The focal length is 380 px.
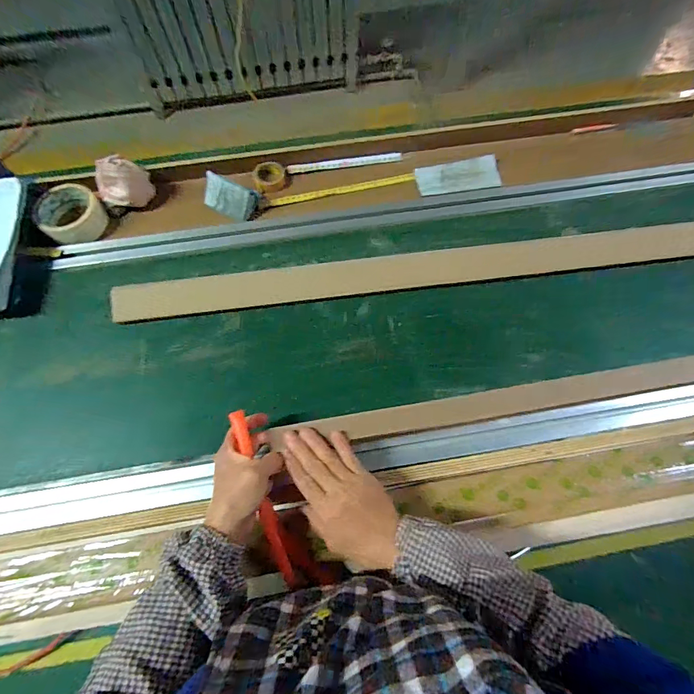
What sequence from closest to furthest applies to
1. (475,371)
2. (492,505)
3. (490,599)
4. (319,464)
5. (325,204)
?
(490,599)
(319,464)
(492,505)
(475,371)
(325,204)

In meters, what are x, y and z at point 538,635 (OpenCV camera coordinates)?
(0.151, 0.227, 0.297)

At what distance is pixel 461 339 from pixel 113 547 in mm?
519

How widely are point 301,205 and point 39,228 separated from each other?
0.395 m

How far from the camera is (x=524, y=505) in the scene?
45.8 centimetres

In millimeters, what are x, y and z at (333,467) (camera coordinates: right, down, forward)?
(-14, 127, 399)

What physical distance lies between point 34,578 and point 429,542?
45.9 centimetres

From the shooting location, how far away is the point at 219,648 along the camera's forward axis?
0.246 meters

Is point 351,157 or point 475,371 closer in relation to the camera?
point 475,371

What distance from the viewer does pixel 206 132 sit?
0.956 m

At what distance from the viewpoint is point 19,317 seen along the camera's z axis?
53.8cm

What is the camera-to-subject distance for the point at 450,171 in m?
0.659

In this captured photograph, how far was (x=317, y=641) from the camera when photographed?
0.818 feet

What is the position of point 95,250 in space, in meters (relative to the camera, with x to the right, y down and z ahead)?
(-0.402, -0.155, 0.603)

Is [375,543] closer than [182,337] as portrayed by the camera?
Yes

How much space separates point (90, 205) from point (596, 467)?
83.2cm

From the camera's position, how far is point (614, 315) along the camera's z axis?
1.777 feet

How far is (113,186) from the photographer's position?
585 mm

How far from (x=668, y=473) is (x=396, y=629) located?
0.428 m

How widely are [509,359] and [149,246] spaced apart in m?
0.575

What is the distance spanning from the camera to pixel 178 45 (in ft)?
2.385

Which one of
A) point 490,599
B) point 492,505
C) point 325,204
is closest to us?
point 490,599

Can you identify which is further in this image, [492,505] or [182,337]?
[182,337]
